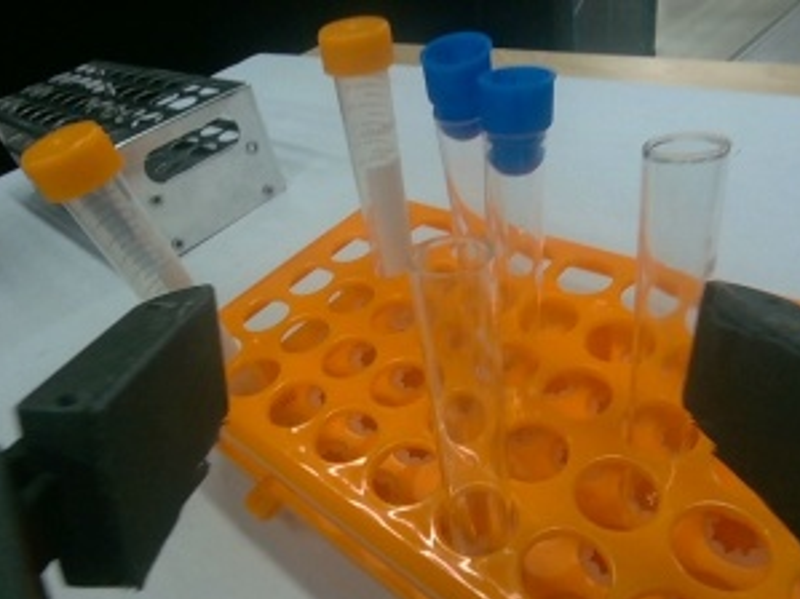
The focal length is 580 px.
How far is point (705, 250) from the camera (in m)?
0.111
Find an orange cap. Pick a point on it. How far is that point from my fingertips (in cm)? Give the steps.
Where the fingertips would meet: at (460, 354), depth ≈ 11.2 cm
Orange cap: at (70, 161), depth ≈ 13.8 cm
Forward = object depth - fingertip depth = 13.8 - 11.2 = 2.6 cm
Right of the fingertips ≈ -9.1 cm
Down from the fingertips ≈ -4.5 cm
Total distance = √(forward² + right² + down²) = √(2.6² + (-9.1)² + (-4.5)²) = 10.5 cm
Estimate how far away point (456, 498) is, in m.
0.135
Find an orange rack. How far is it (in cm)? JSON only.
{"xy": [648, 554], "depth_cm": 11.9}
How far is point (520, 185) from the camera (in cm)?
13.1
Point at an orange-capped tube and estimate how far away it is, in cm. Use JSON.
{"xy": [357, 52], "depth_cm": 16.2}
